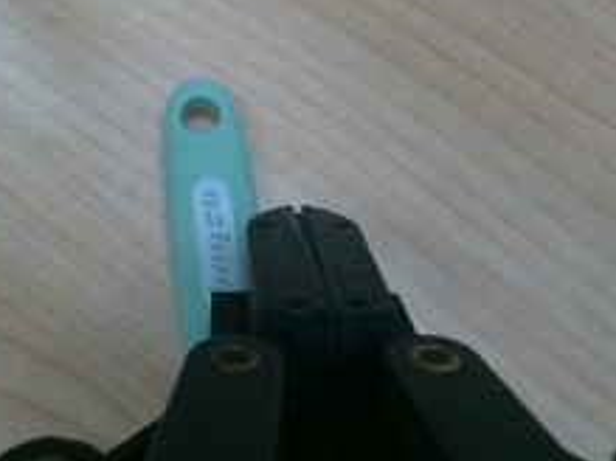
How far away does the spot at (136, 108) sit from the point where this was shot (meters)? about 0.124 m
How far away does the turquoise handle @ (212, 212) sit from the point where this was shot (meters)? about 0.116 m
How far away does the spot at (451, 400) sit from the point where this was shot (meters)? about 0.067 m
How far away does the spot at (547, 125) sit from the point where this was shot (meters)? about 0.135 m
How far away does the spot at (150, 333) sit from the point where this was shot (meters)? about 0.114 m
How far away does the spot at (381, 96) sit from the point where this was shot (meters)? about 0.132 m
